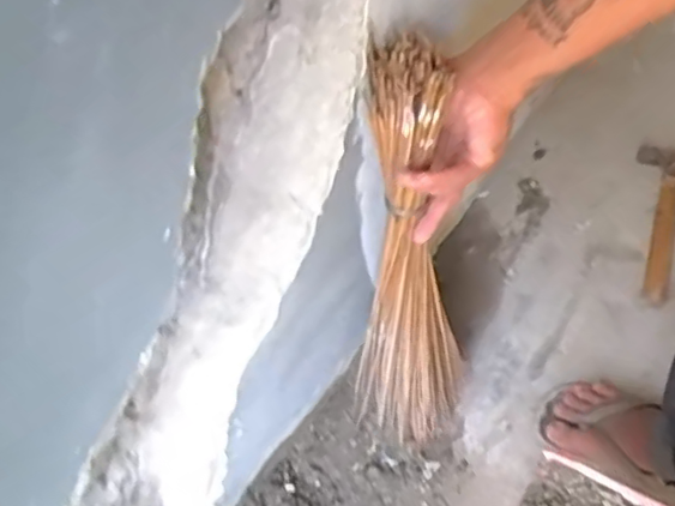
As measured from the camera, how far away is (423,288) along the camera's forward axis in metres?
0.706

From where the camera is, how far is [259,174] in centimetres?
59.3

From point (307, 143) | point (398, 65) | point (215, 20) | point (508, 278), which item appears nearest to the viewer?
point (215, 20)

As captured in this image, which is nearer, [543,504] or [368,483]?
[543,504]

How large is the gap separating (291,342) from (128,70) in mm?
453

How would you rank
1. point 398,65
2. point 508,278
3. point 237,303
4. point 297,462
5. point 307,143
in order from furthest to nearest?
point 508,278 > point 297,462 > point 237,303 > point 307,143 > point 398,65

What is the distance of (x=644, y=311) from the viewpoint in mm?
1006

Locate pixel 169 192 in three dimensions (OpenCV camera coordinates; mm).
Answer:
(-94, -34, 403)

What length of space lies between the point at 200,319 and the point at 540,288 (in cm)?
57.8

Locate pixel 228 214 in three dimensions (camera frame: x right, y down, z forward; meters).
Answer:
(-0.092, -0.033, 0.610)

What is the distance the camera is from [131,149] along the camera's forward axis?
0.358 m

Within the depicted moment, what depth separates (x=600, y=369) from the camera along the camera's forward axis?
3.253 feet

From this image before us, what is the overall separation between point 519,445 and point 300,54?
2.090 feet

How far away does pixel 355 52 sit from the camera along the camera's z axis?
1.691 feet

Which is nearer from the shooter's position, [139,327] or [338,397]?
[139,327]

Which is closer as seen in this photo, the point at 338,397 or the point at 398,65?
the point at 398,65

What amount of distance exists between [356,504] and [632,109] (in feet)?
2.507

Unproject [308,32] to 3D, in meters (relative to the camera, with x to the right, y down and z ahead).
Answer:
(-0.020, -0.157, 0.510)

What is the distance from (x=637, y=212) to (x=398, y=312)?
0.563 metres

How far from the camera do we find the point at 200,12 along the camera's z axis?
34.4 centimetres

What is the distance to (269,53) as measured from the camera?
52.8 cm

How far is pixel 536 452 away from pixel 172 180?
2.331 feet

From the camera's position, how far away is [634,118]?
1.149m
